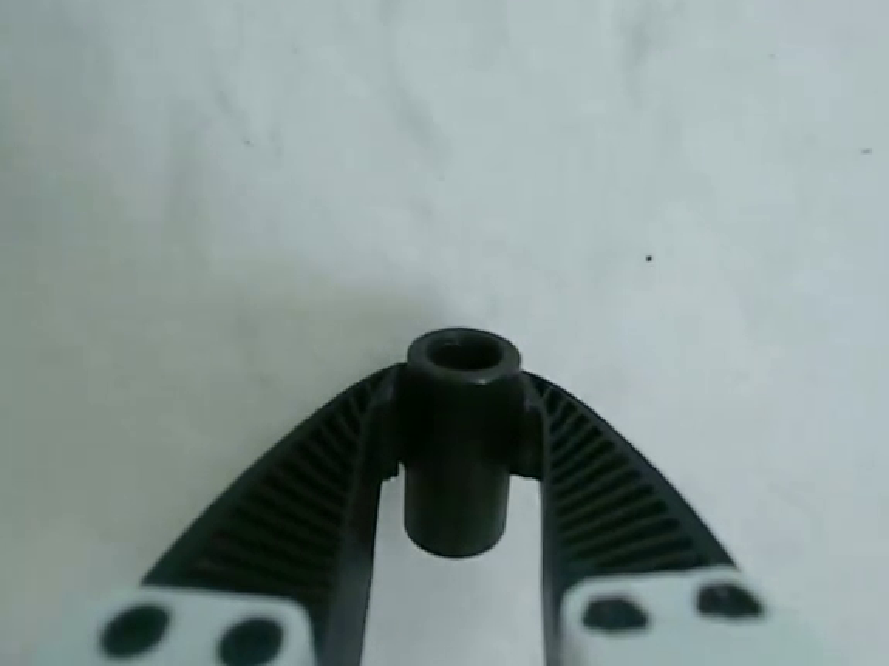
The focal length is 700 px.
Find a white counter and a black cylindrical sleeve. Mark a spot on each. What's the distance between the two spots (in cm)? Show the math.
White counter: pixel (684, 110), depth ~ 15.4 cm
Black cylindrical sleeve: pixel (463, 458), depth ~ 12.1 cm
Gap in the image plane ~ 8.3 cm
Depth gap = 15.4 - 12.1 = 3.3 cm
Straight-line distance = sqrt(gap in the image plane**2 + depth gap**2) = sqrt(8.3**2 + 3.3**2) = 8.9 cm
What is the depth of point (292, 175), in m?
0.141
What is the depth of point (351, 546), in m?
0.093
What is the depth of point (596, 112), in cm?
15.1
